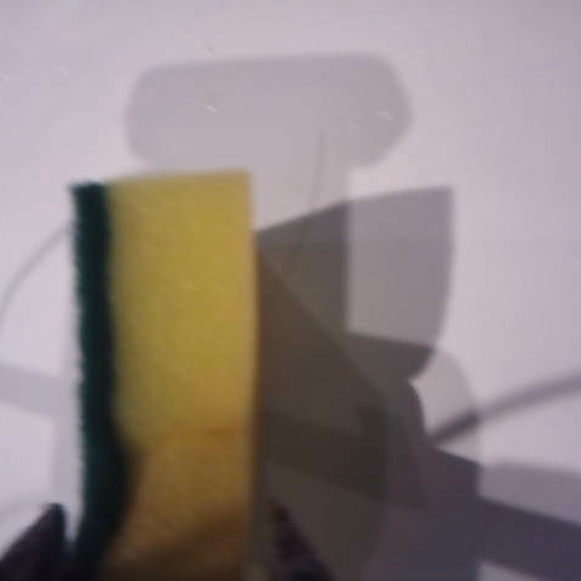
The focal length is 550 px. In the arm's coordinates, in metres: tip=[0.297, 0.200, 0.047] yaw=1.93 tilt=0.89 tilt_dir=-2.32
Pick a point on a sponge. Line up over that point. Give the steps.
Sponge: pixel (172, 364)
Spot straight below the gripper: (169, 503)
Offset right in the picture: about 0.006 m
Offset up in the picture: about 0.024 m
Picture right, in the arm's axes = (cos(yaw), sin(yaw)) = (cos(1.93), sin(1.93)) = (-0.352, 0.936)
Picture up, in the arm's axes = (-sin(yaw), cos(yaw)) = (-0.936, -0.352)
Move = offset right * picture right + offset up * picture up = 0.006 * (-0.352, 0.936) + 0.024 * (-0.936, -0.352) = (-0.025, -0.003) m
Goal = tip + move = (0.297, 0.200) + (-0.025, -0.003) = (0.272, 0.197) m
Distance to move = sqrt((-0.025)^2 + (-0.003)^2) = 0.025 m
Lined up already (within 0.02 m)? 0.025 >= 0.02, so no
